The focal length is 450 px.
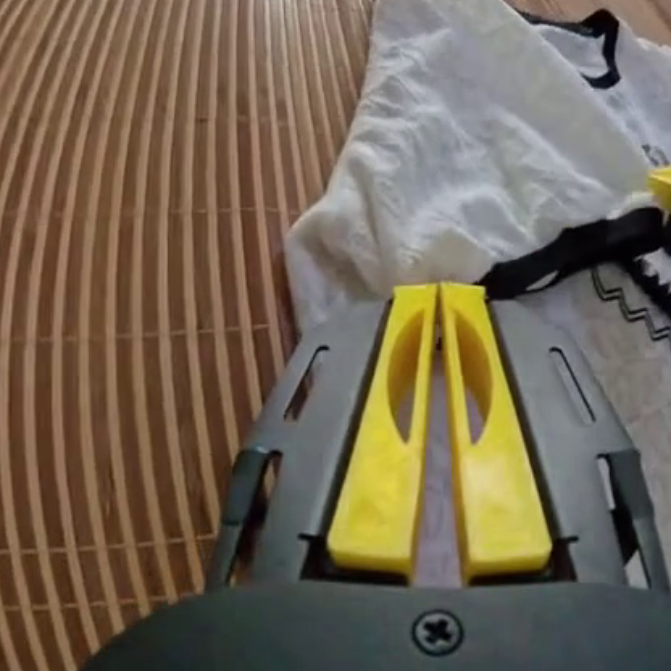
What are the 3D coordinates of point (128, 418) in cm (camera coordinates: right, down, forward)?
(-9.5, 3.8, 19.8)

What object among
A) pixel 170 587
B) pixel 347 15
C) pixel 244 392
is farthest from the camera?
pixel 347 15

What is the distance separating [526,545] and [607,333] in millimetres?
279

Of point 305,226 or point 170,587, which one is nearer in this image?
point 170,587

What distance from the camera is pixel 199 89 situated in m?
0.270

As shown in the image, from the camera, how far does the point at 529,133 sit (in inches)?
11.53

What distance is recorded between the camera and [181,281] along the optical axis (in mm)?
227

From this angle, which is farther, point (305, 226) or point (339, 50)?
point (339, 50)

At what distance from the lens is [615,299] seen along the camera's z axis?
29.8cm

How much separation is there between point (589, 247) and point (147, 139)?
29.5 cm

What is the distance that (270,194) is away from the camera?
0.258 metres

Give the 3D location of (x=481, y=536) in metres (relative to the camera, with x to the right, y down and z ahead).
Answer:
(0.022, 0.032, 0.065)

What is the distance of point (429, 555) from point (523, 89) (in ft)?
1.156

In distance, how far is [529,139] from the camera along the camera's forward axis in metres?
0.289

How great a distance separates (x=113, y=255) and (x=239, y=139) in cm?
10.6

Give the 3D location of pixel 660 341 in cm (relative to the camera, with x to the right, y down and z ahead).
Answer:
(25.4, 1.0, 29.7)

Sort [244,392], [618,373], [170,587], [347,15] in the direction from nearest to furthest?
[170,587]
[244,392]
[618,373]
[347,15]

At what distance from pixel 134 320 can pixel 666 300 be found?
37.9cm

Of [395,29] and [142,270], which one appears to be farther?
[395,29]

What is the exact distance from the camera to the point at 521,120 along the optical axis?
31.0 cm

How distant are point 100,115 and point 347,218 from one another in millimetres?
171

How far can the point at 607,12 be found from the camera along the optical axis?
18.15 inches

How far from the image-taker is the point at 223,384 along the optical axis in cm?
21.3
